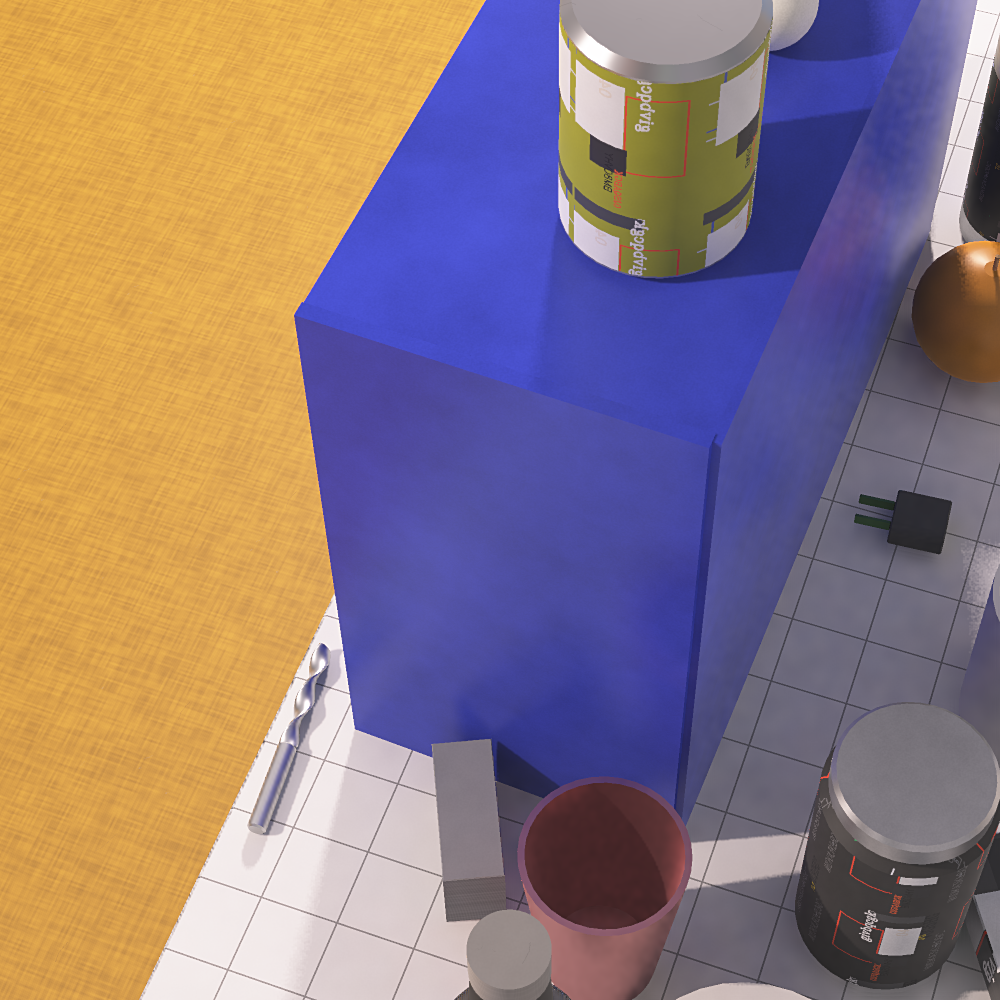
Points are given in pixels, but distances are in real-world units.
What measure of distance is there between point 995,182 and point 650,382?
0.471 metres

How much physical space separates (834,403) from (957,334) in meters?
0.111

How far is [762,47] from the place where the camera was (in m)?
0.773

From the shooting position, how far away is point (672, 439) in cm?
80.8

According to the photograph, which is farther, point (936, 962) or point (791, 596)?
point (791, 596)

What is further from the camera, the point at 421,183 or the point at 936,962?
the point at 936,962

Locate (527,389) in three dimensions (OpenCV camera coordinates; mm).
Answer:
(10, -40, 819)

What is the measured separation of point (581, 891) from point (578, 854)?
0.032 metres

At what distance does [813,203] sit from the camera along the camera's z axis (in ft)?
2.851

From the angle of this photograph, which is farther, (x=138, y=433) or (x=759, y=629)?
(x=138, y=433)

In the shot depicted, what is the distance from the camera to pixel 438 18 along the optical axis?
238.8 centimetres

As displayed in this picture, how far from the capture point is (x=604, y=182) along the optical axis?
810 mm

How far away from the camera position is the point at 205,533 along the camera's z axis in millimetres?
2018

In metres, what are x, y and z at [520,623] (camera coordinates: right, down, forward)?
(0.009, 0.052, 0.956)

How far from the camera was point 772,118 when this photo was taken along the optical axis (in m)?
0.895

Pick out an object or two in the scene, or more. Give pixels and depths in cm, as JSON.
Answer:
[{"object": "block", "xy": [469, 829], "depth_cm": 102.2}, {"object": "can", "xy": [660, 129], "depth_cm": 77.9}]

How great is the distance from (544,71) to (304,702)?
13.88 inches

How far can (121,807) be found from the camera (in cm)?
186.3
